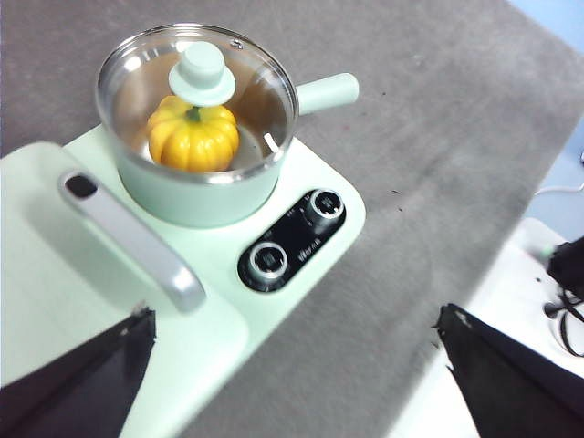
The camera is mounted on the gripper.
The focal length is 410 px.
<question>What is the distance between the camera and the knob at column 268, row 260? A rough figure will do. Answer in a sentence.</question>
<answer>The distance between the lens and the knob at column 268, row 260 is 0.36m.</answer>
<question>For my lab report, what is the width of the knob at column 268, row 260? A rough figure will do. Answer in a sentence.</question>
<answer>A grasp on the knob at column 268, row 260 requires a jaw opening of about 0.03m.</answer>
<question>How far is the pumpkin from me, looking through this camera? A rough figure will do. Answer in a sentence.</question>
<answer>The pumpkin is at a depth of 0.35m.</answer>
